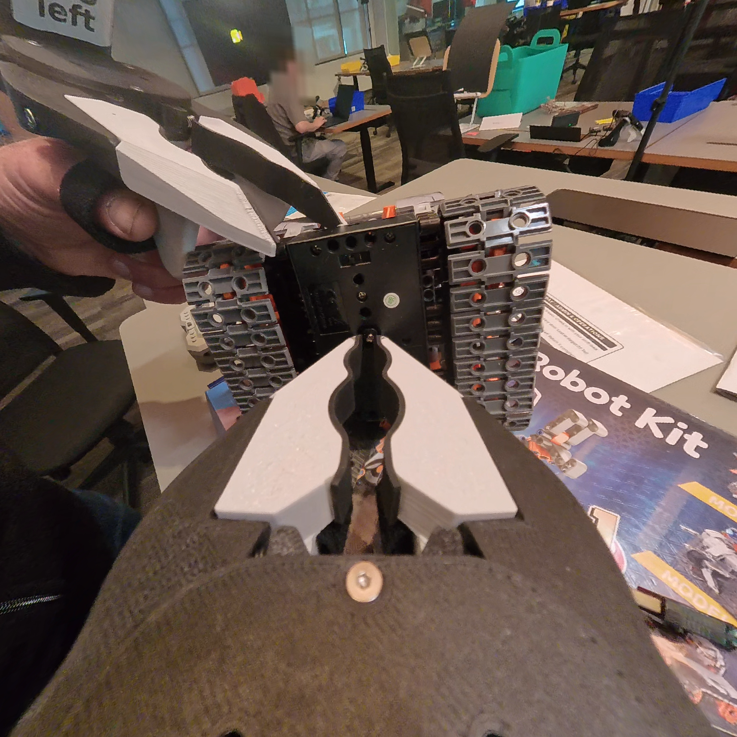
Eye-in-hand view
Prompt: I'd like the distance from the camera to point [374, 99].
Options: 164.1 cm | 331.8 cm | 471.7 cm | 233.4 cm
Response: 471.7 cm

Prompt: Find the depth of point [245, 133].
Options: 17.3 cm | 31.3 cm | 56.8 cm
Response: 17.3 cm

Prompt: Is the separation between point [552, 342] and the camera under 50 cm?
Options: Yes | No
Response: Yes

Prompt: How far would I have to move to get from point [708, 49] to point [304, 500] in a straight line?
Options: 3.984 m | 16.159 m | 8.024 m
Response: 3.984 m

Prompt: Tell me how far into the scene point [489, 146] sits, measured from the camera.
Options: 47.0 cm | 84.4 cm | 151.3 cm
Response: 151.3 cm

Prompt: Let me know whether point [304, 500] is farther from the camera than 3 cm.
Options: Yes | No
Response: Yes

